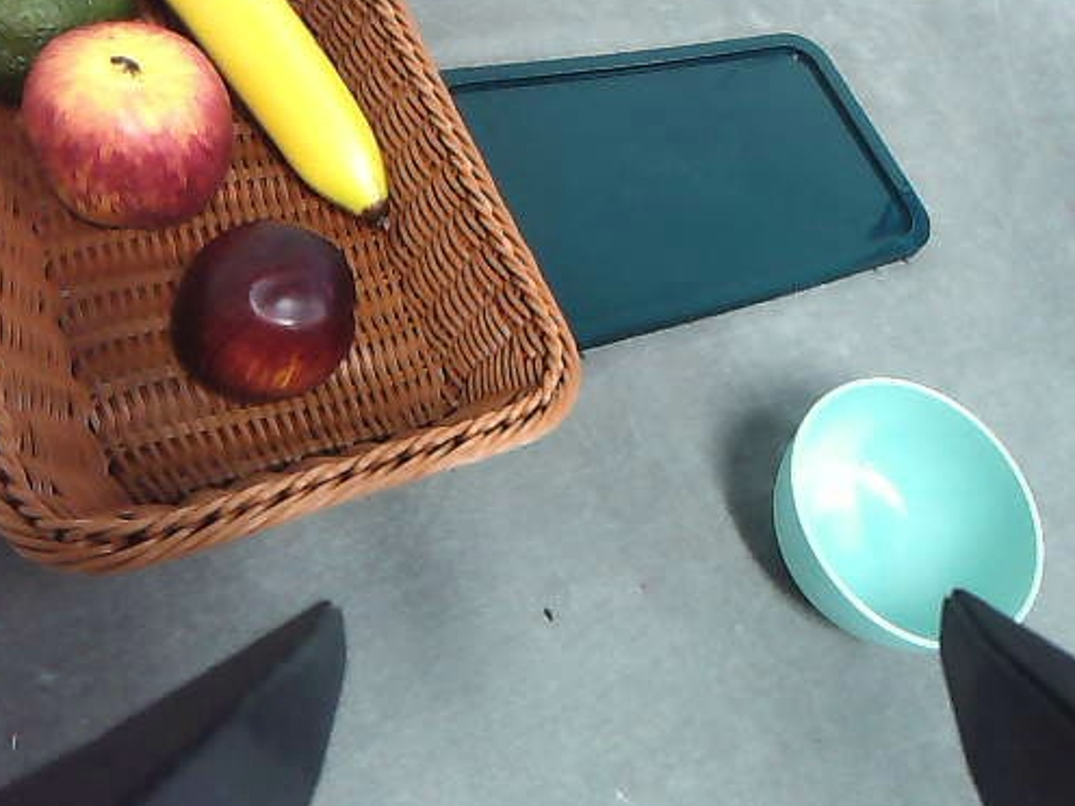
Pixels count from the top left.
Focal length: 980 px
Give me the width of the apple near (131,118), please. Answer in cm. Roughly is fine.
7

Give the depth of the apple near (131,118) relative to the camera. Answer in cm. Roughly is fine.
34

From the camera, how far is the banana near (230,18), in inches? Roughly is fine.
15

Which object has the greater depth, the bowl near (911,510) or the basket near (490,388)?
bowl

